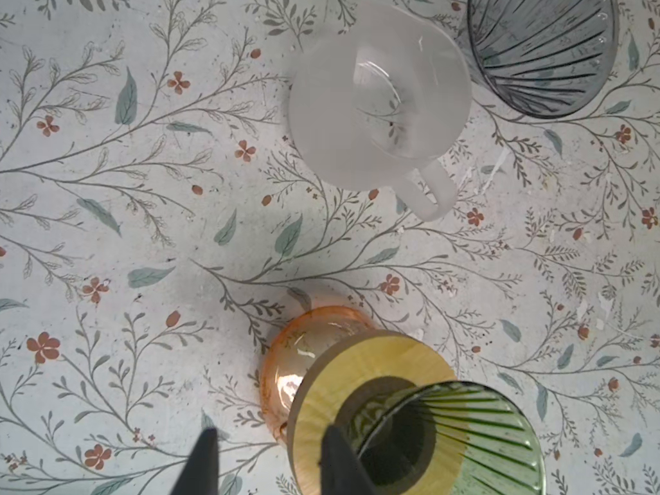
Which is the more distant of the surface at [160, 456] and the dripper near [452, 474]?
surface at [160, 456]
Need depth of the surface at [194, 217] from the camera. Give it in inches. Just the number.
11.4
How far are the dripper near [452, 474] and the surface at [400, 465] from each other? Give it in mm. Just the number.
26
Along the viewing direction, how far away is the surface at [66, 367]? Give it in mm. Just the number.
269
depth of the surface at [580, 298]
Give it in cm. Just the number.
41.5
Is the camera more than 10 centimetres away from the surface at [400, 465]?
Yes.
